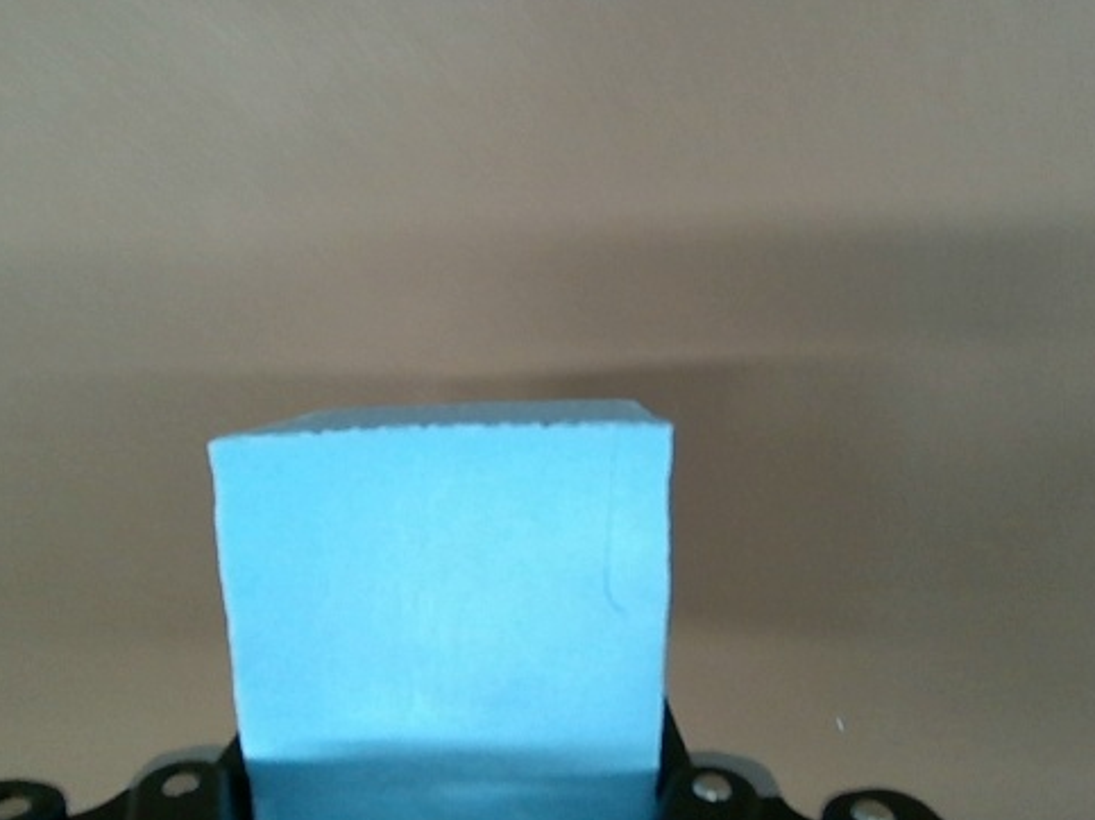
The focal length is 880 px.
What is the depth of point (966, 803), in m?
0.265
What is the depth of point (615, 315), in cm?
23.1
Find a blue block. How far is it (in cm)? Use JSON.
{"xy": [447, 581], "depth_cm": 11.3}
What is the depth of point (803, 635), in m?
0.253
